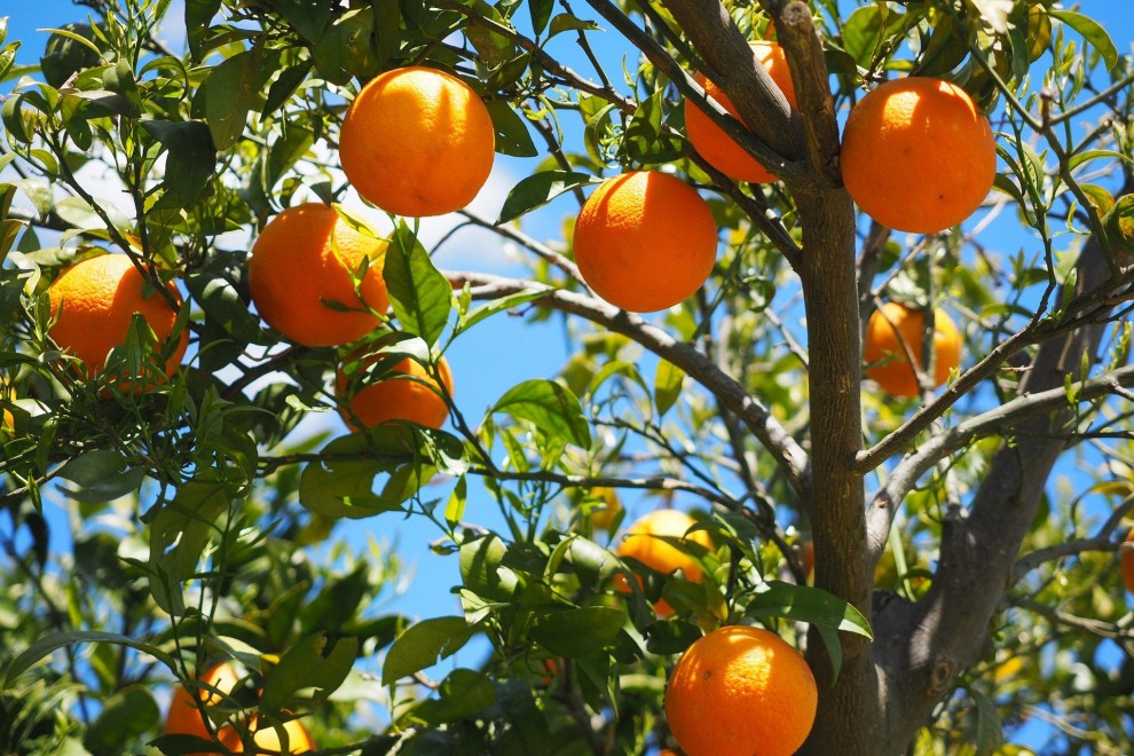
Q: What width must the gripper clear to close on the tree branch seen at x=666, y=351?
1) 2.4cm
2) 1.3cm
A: 2
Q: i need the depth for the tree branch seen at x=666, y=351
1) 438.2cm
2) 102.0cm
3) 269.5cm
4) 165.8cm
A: 2
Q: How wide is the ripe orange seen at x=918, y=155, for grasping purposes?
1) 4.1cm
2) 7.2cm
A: 2
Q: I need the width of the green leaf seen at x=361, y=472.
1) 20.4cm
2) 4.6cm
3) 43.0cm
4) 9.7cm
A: 2
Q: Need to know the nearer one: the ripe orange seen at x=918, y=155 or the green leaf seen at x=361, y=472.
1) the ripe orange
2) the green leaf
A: 1
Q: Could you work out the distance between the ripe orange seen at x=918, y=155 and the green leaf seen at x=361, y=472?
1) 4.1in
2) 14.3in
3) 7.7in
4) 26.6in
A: 2
